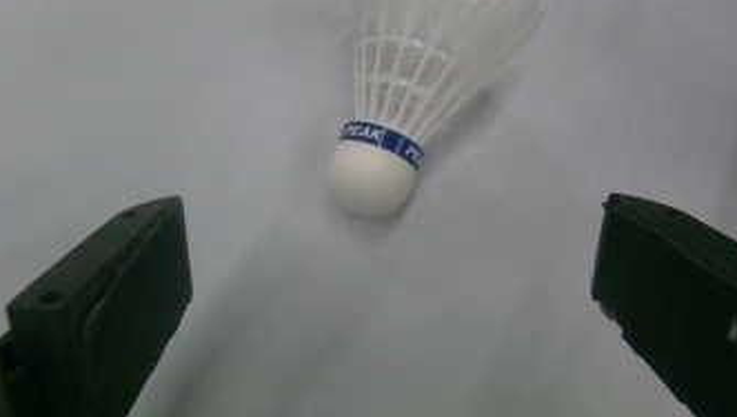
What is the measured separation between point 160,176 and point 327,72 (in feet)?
0.229

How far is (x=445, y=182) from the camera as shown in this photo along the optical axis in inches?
6.57

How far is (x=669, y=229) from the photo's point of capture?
0.234 ft

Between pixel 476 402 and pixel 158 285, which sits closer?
pixel 158 285

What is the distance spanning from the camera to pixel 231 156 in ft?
0.493

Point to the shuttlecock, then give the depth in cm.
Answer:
(407, 67), 13.6 cm

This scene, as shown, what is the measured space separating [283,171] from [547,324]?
0.096 metres

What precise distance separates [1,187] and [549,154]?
180 millimetres

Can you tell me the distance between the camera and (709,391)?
0.209 ft

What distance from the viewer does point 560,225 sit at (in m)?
0.172

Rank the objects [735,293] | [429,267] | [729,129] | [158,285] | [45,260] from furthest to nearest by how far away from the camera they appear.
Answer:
[729,129]
[429,267]
[45,260]
[158,285]
[735,293]

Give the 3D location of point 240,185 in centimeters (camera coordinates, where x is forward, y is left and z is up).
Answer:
(14.7, 4.0, 0.7)

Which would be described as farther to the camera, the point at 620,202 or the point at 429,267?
the point at 429,267

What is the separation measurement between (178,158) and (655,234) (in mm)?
126

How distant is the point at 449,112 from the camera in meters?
0.147

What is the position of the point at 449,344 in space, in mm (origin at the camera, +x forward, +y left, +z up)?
(144, -23, -40)

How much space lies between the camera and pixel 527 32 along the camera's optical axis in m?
0.150

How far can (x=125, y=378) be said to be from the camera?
7.2cm
